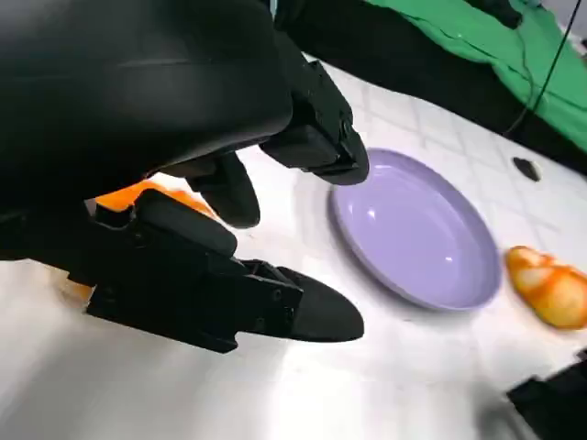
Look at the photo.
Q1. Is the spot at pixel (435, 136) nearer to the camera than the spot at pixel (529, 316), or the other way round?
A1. the spot at pixel (529, 316)

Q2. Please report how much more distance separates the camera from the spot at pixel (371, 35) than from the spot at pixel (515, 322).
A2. 0.172 meters

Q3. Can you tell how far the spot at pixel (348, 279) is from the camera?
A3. 0.315 meters

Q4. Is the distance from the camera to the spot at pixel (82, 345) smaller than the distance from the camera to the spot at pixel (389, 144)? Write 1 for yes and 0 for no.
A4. 1

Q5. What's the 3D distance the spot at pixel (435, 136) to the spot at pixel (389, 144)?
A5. 0.116 meters

